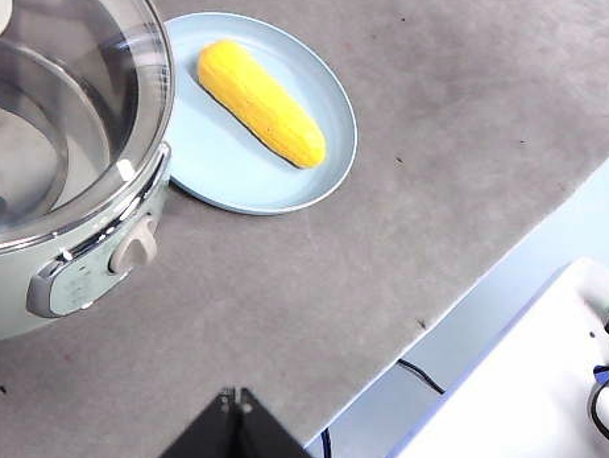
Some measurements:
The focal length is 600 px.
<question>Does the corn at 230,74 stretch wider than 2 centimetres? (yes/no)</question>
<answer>Yes</answer>
